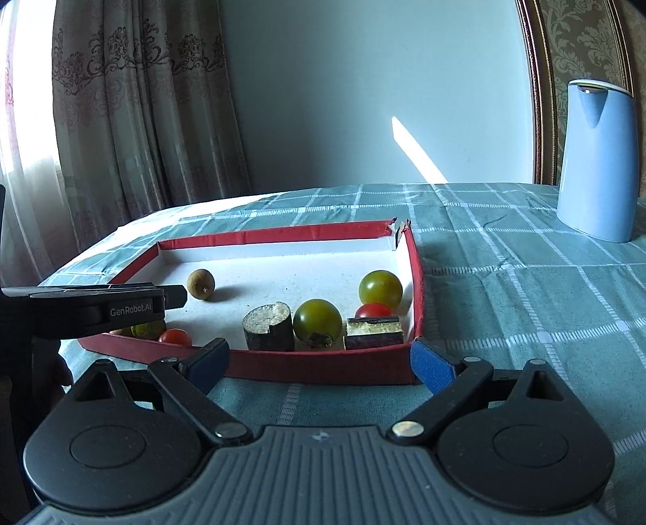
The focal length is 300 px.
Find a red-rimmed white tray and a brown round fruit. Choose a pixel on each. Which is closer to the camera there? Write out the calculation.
Red-rimmed white tray: at (282, 234), depth ≈ 34.2 cm
Brown round fruit: at (200, 284), depth ≈ 27.6 cm
Comparison: 27.6 < 34.2
Answer: brown round fruit
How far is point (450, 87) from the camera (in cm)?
81.8
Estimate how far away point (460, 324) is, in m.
0.209
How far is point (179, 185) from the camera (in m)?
1.021
